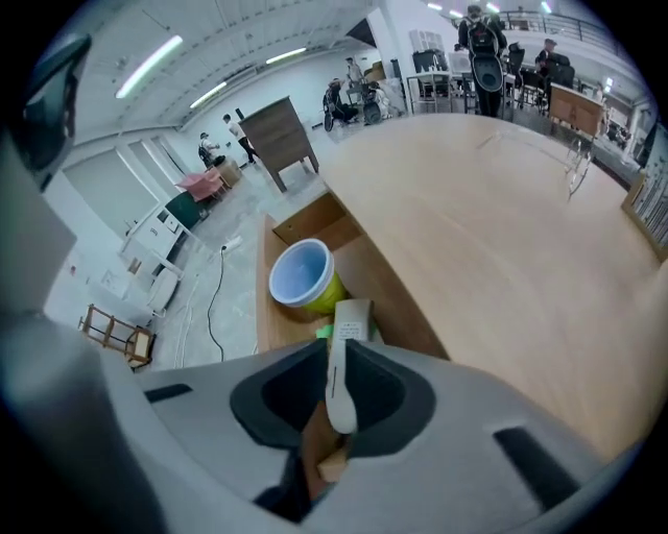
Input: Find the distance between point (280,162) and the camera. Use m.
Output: roughly 1.252 m
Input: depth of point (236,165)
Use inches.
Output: roughly 132.2 in
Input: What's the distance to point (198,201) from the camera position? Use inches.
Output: roughly 91.8 in
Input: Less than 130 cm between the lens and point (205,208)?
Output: no
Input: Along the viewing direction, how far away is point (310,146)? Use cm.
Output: roughly 125.0 cm
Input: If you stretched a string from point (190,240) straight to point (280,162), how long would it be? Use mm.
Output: roughly 1985 mm
